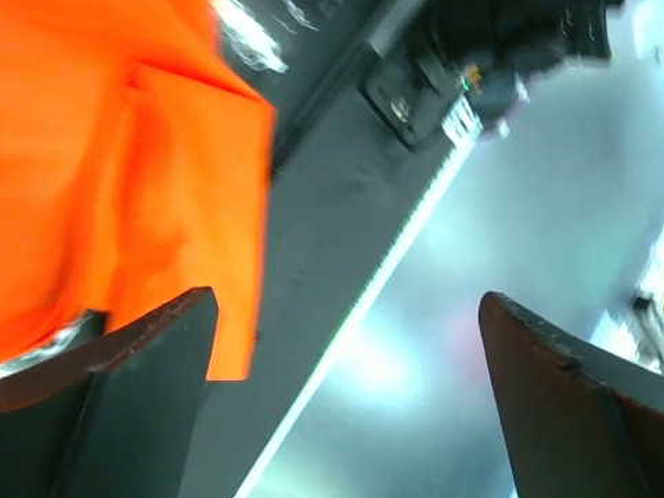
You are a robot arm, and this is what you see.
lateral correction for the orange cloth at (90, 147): left
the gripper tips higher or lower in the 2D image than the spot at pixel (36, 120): lower
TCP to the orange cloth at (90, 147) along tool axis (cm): 13.8
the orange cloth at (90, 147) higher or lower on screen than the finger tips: higher
